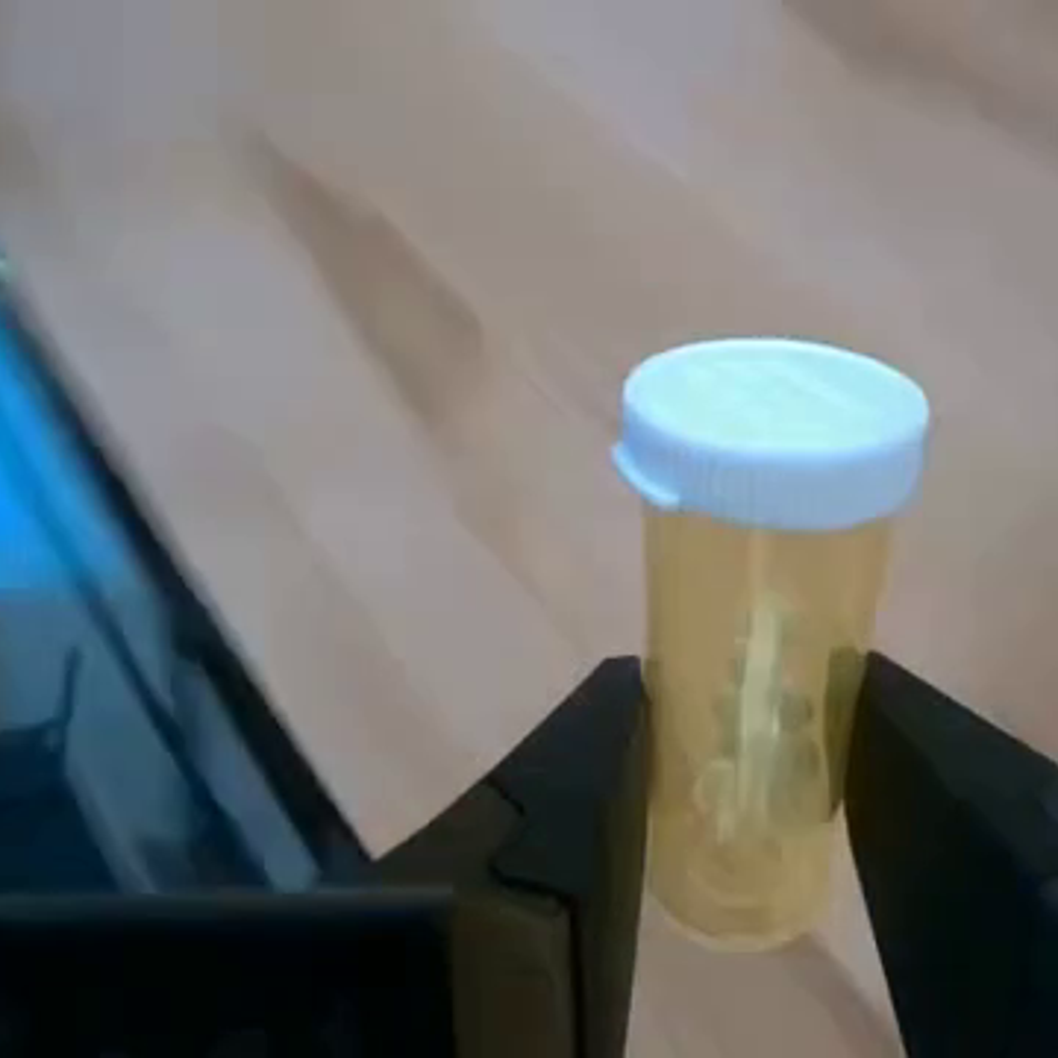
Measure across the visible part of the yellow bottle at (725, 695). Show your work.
True size ~ 6.2 cm
Opposite edges: (685, 927), (788, 342)
Apparent size = sqrt((788 - 685)**2 + (927 - 342)**2) = 594 px
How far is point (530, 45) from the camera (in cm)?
19.2
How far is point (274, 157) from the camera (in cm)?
24.6
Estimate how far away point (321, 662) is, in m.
0.252
